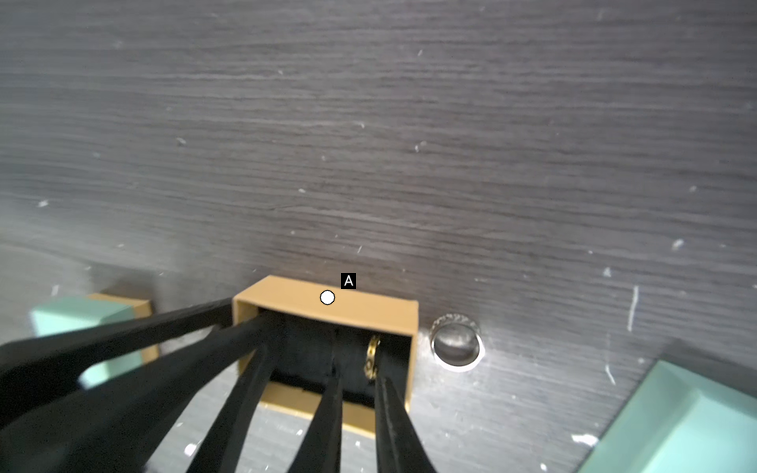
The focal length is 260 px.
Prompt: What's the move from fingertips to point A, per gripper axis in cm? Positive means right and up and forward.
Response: -1.8, +1.4, +3.1

